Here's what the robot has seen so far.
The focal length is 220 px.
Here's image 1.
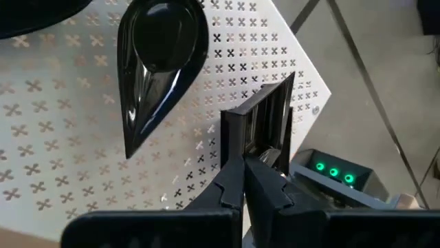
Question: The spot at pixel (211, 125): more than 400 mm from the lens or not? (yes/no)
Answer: no

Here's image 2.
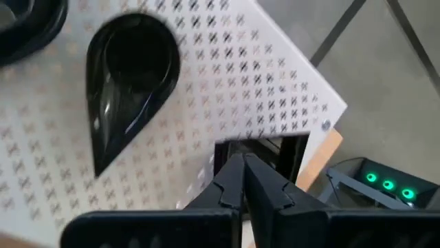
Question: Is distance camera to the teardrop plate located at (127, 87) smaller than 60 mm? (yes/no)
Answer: no

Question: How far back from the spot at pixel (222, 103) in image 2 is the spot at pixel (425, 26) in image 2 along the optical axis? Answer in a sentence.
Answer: The spot at pixel (425, 26) in image 2 is 1503 mm farther back.

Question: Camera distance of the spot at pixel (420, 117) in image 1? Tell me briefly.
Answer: Estimated at 3065 mm.

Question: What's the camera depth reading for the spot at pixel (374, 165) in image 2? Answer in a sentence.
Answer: The depth is 1510 mm.

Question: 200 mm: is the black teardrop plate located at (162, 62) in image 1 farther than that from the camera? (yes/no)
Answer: no

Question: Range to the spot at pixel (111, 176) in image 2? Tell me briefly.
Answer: Around 160 mm.

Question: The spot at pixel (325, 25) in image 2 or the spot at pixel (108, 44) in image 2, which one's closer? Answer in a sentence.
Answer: That's the spot at pixel (108, 44) in image 2.

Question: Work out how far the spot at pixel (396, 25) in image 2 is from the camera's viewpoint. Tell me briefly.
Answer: Estimated at 1541 mm.

